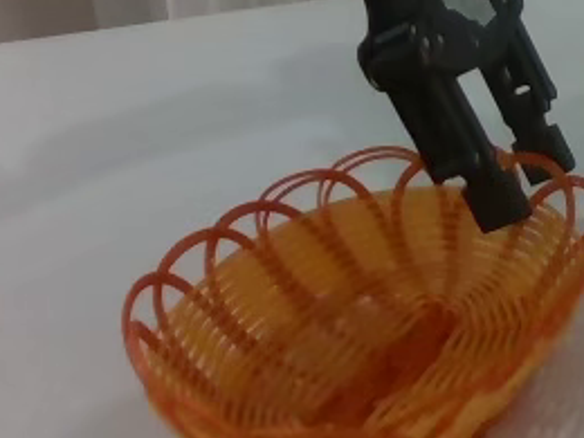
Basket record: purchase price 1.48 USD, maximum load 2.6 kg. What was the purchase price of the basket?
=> 1.48 USD
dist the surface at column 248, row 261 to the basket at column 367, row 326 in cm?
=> about 4 centimetres
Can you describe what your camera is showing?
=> A black gripper is positioned over the looped rim of an orange woven basket on a whitish surface.
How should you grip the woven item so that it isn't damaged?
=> Close your fingers gently on its rim and avoid bending the thin loops.
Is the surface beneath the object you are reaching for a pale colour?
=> Yes, it's whitish.
